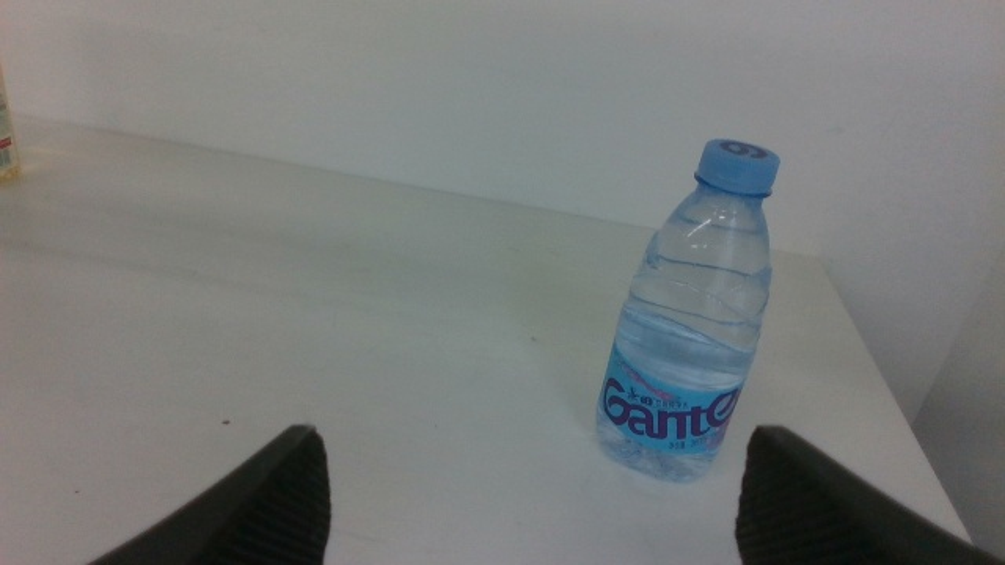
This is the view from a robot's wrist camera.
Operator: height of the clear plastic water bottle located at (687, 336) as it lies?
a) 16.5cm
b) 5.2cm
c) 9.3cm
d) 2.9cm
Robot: a
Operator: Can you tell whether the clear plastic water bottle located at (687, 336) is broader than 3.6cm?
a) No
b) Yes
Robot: b
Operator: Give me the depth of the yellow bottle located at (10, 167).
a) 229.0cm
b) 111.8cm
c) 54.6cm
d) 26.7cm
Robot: c
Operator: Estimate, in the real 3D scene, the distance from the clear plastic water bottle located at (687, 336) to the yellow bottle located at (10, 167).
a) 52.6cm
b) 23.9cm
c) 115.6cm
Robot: a
